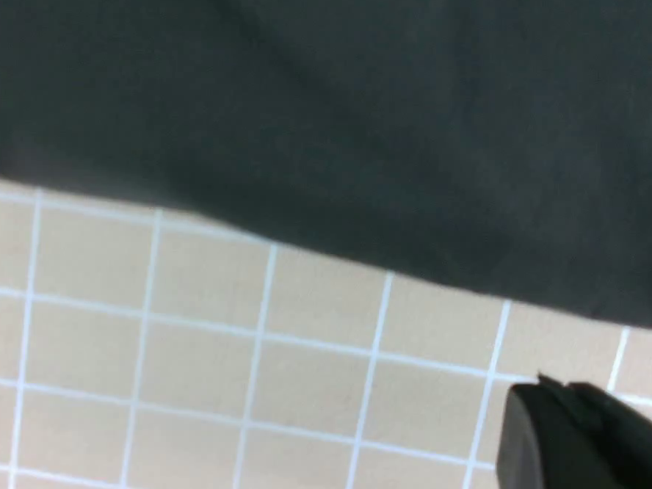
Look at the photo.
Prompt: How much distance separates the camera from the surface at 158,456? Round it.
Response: 28 cm

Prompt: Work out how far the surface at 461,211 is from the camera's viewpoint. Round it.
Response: 24 cm

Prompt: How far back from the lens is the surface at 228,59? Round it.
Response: 24 cm

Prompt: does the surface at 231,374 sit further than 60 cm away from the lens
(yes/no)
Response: No

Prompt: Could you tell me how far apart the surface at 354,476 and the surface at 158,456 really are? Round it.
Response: 8 cm

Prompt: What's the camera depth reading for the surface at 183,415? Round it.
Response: 27 cm

